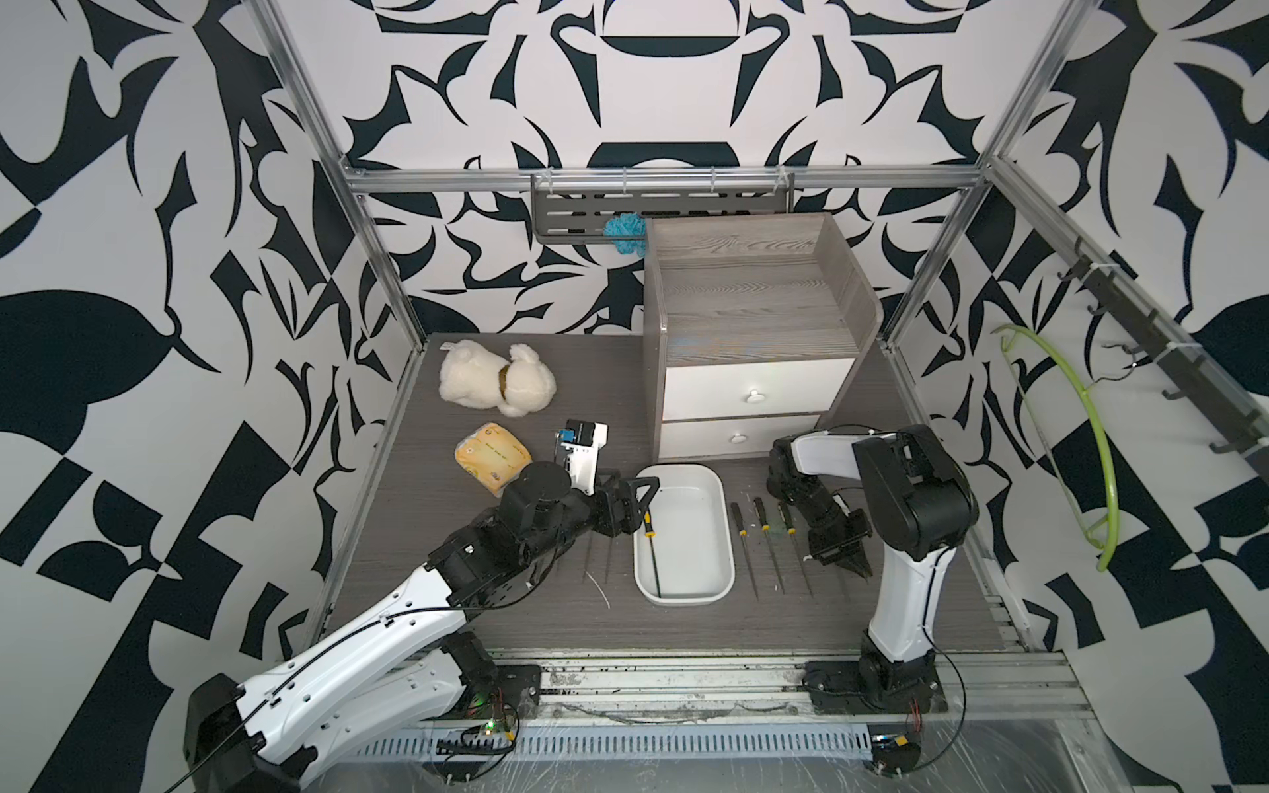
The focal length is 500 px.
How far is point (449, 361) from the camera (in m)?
1.008
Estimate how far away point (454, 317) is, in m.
1.218
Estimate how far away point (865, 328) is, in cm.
73.5
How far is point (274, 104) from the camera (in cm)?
78.3
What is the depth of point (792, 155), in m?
0.935
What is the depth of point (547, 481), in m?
0.539
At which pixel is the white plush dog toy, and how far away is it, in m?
(472, 376), 0.999 m
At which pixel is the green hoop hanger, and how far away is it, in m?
(1011, 331), 0.855 m
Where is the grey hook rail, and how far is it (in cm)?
(1167, 341), 60.4 cm
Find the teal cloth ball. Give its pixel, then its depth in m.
(628, 232), 0.921 m
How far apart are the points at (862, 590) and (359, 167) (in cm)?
117.4
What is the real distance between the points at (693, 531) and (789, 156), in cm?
72.1
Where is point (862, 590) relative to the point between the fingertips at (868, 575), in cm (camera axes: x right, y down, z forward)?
0.0, 3.3, 2.3
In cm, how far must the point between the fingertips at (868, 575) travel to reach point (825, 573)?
7.0
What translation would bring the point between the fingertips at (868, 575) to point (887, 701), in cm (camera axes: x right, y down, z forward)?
-3.9, 11.9, -14.4
